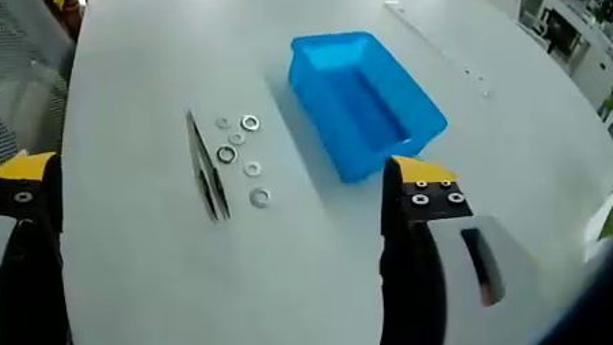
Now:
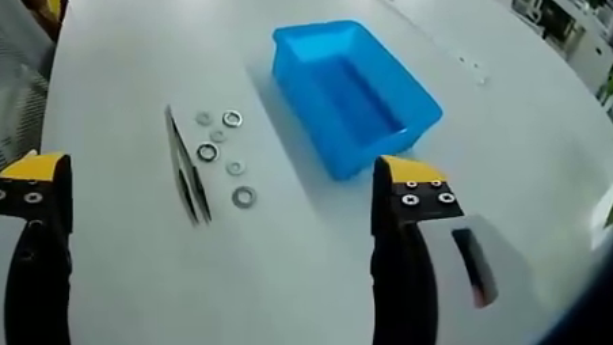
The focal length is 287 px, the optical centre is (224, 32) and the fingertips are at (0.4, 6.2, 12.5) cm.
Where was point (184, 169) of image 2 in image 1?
[205, 170]
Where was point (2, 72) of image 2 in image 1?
[22, 71]
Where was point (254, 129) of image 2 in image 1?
[270, 133]
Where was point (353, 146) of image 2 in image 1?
[363, 151]
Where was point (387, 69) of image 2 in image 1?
[396, 80]
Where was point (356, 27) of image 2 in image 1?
[368, 38]
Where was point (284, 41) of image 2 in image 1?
[301, 50]
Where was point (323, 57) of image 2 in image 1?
[337, 67]
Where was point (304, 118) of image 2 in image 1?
[318, 124]
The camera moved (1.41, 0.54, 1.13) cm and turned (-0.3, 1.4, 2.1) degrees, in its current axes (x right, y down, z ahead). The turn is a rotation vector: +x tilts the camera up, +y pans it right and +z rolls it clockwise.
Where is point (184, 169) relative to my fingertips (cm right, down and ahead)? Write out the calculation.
In image 1: (205, 170)
Lens distortion: too large to triangulate
Depth by eye ≈ 21.9 cm
Right of the camera ≈ -3.3 cm
Down from the camera ≈ 11.4 cm
Offset = (right, down, depth) - fingertips = (-3.3, 11.4, 21.9) - (0.4, 6.2, 12.5) = (-3.7, 5.2, 9.4) cm
Is that point where the fingertips would close? no
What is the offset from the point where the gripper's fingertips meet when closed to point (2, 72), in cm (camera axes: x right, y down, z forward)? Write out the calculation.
In image 1: (22, 71)
Lens distortion: too large to triangulate
Depth by eye ≈ 23.6 cm
Right of the camera ≈ -23.8 cm
Down from the camera ≈ 4.3 cm
Offset = (right, down, depth) - fingertips = (-23.8, 4.3, 23.6) - (0.4, 6.2, 12.5) = (-24.2, -1.9, 11.1) cm
Is that point where the fingertips would close? no
